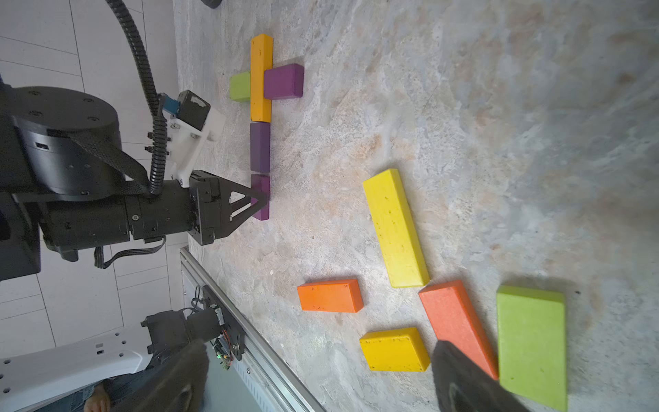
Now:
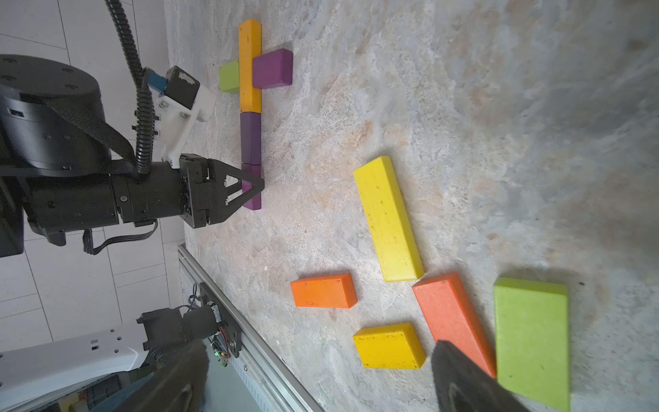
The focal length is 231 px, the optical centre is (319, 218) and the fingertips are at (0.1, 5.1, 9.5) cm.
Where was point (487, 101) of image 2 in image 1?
[491, 122]
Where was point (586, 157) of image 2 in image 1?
[581, 176]
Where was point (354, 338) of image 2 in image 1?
[360, 341]
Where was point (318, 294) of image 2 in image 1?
[325, 299]
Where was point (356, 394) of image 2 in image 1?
[361, 396]
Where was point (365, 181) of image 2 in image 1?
[374, 192]
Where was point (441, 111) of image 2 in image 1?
[447, 128]
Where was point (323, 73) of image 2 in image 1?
[334, 88]
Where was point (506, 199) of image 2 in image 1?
[507, 213]
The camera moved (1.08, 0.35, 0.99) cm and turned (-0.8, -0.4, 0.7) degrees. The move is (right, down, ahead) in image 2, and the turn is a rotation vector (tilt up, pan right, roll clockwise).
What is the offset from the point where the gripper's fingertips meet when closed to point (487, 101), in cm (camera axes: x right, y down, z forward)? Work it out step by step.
In image 1: (491, 122)
Lens distortion: small, but non-square pixels can throw off triangulation
Depth by eye ~ 13.8 cm
Right of the camera ~ 10.1 cm
Down from the camera ~ -6.5 cm
From the fingertips = (right, down, depth) - fingertips = (10.1, -6.5, 13.8) - (0.1, 5.1, 9.5) = (10.0, -11.6, 4.3) cm
Between the fingers? no
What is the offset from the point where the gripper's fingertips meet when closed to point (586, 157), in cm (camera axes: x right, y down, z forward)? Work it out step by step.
In image 1: (581, 176)
Lens distortion: small, but non-square pixels can throw off triangulation
Depth by eye ~ 11.4 cm
Right of the camera ~ 13.2 cm
Down from the camera ~ -2.8 cm
From the fingertips = (right, down, depth) - fingertips = (13.2, -2.8, 11.4) - (0.1, 5.1, 9.5) = (13.1, -7.9, 1.9) cm
Between the fingers? no
